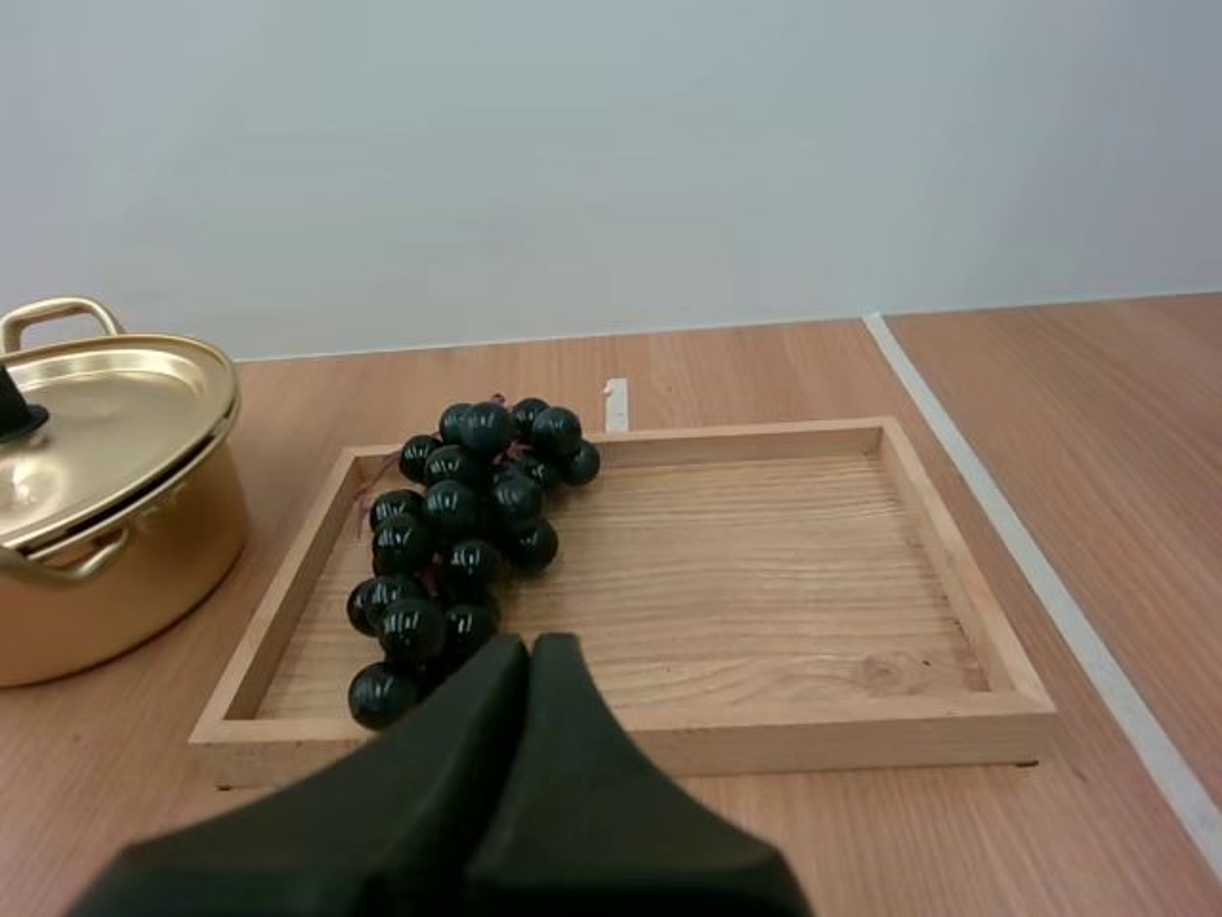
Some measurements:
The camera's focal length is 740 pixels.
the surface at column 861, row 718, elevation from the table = 2.4 centimetres.
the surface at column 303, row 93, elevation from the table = 15.7 centimetres.
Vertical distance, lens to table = 21.6 centimetres.
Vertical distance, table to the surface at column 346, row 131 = 13.6 centimetres.
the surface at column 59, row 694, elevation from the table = 0.0 centimetres.
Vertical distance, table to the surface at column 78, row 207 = 10.8 centimetres.
